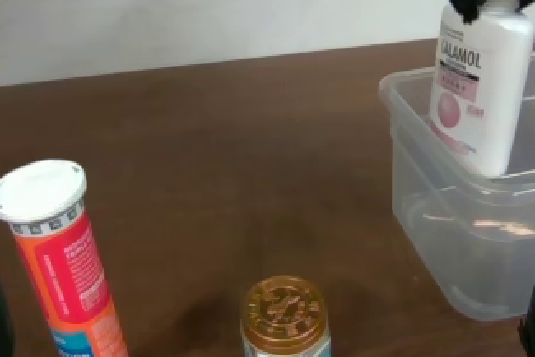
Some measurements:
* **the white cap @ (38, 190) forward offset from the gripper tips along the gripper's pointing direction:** 9 centimeters
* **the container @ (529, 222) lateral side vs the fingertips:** right
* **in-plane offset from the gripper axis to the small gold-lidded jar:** right: 1 centimeter, then down: 11 centimeters
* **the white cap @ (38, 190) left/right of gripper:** left
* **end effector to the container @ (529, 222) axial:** 14 centimeters
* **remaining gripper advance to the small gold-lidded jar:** 11 centimeters
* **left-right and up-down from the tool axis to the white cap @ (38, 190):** left: 9 centimeters, down: 4 centimeters
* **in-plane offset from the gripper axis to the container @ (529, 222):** right: 13 centimeters, down: 9 centimeters
